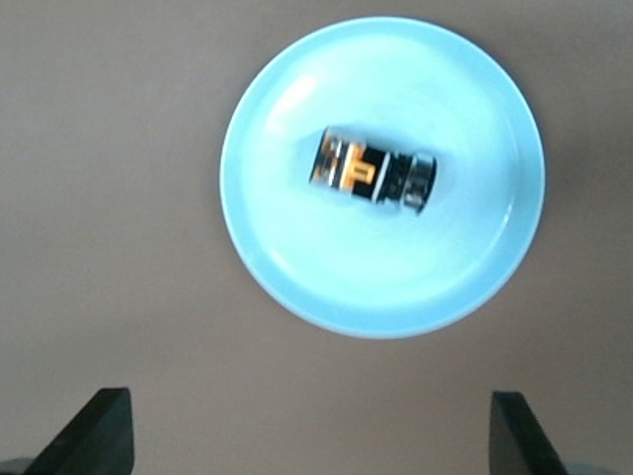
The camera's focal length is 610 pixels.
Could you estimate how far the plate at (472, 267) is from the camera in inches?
~14.4 inches
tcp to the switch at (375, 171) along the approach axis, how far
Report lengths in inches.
~6.6 inches
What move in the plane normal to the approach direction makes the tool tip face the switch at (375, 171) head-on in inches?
right 0.9 inches / up 2.4 inches
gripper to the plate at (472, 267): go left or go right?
right
